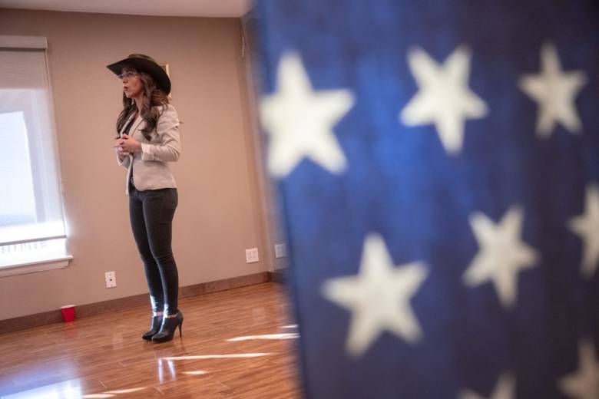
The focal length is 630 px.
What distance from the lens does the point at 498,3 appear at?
1080 millimetres

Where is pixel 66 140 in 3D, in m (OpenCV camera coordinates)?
(-1.52, -0.38, 4.11)

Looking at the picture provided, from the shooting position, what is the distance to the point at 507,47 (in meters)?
1.08

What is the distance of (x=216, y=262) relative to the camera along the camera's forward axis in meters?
4.62

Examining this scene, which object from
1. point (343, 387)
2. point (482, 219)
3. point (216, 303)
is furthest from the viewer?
point (216, 303)

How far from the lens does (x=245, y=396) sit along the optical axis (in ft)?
6.56

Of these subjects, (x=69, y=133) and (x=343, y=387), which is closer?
(x=343, y=387)

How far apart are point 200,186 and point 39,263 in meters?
1.20

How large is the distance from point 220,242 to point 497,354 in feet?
12.2

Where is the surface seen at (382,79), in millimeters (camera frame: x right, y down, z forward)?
(121, -176, 918)

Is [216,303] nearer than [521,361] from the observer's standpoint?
No

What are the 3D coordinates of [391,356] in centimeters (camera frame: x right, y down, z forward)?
(13, 23, 90)

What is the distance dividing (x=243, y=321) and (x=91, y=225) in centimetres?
146

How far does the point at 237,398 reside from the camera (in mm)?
1986

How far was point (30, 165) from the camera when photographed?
157 inches

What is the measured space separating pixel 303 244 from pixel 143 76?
2183 millimetres

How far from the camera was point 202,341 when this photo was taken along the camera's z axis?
291cm

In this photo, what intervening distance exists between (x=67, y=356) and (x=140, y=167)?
0.99 meters

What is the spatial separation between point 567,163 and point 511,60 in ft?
0.76

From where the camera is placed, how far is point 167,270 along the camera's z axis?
9.25 feet

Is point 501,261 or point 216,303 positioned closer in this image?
point 501,261

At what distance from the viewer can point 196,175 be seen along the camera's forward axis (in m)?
4.55

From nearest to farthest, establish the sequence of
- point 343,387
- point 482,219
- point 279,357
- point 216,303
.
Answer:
point 343,387, point 482,219, point 279,357, point 216,303
